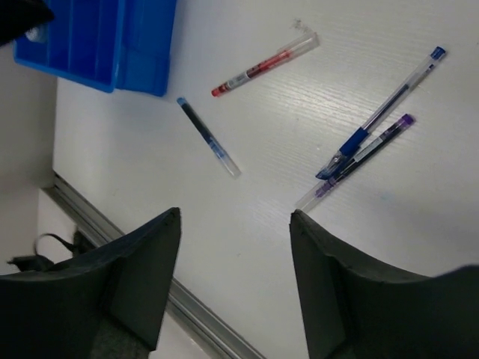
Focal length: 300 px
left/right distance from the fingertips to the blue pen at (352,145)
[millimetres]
Right: 105mm.
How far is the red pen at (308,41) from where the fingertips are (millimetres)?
226mm.
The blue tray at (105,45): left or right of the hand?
Left.
